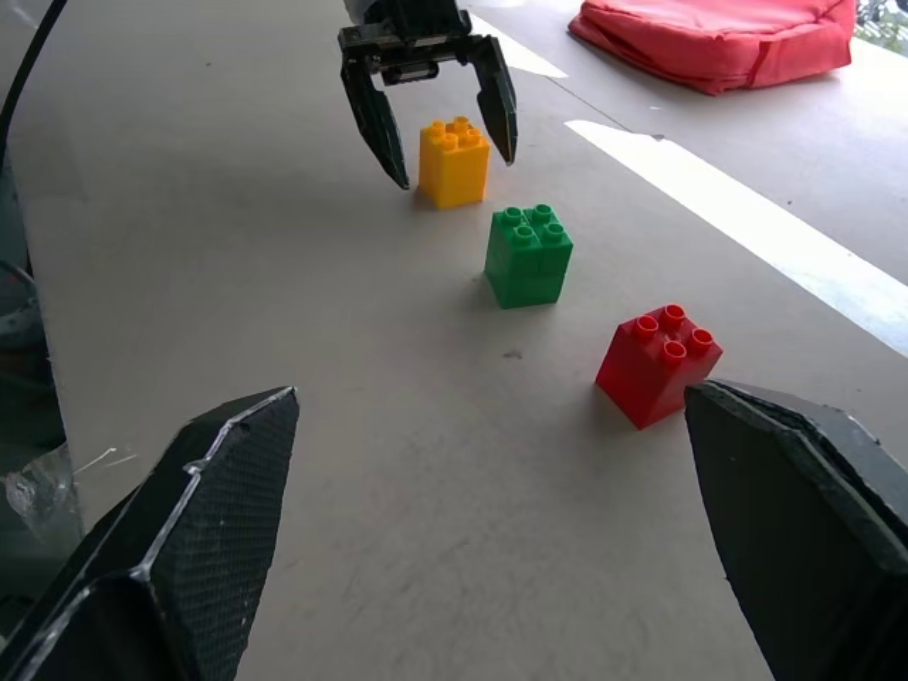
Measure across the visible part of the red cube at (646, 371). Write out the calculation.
Real span: about 4.5 cm
Opposite edges: (616, 402), (694, 324)
Span in pixels = sqrt((694 - 616)^2 + (402 - 324)^2) = 110 px
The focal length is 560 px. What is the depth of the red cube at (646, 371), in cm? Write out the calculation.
Distance = focal length * real span / span in pixels = 560 * 4.5 / 110 = 22.9 cm
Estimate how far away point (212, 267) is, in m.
0.282
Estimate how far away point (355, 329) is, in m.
0.259
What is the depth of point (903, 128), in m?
0.436
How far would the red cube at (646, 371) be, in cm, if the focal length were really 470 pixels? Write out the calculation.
Distance = focal length * real span / span in pixels = 470 * 4.5 / 110 = 19.2 cm
